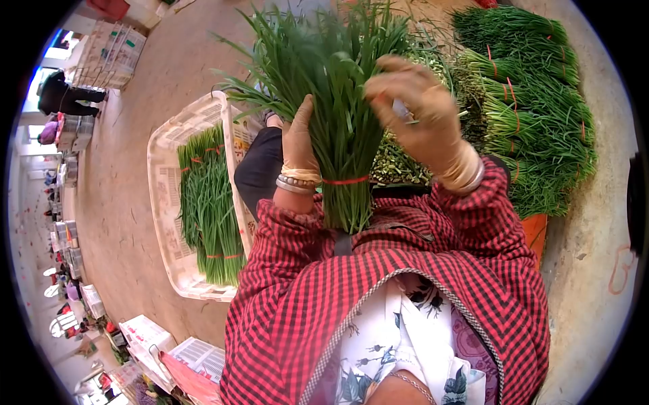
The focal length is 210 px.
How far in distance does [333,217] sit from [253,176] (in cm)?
22.9

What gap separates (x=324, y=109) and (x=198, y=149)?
0.724m

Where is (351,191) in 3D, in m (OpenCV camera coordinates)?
(0.041, -0.023, 0.353)

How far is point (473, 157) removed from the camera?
0.197 metres

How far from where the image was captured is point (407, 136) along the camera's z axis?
0.632 ft

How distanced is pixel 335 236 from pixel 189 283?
731 millimetres

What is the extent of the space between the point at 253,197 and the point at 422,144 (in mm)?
408

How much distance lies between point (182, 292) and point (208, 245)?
9.56 inches

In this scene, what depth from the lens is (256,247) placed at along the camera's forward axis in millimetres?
342

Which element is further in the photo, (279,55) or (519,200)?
(519,200)

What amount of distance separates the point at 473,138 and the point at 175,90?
175.8 centimetres

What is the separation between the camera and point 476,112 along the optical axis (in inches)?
19.83

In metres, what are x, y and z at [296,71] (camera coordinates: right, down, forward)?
(-0.044, -0.196, 0.255)

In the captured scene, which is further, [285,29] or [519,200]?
[519,200]

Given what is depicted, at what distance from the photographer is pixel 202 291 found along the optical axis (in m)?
0.640

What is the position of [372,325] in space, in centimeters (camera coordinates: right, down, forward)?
(4.8, 12.8, 19.0)

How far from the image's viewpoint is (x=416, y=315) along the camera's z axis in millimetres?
186

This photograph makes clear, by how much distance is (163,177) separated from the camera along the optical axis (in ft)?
2.288

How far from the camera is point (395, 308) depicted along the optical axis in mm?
193

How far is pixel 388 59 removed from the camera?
181mm
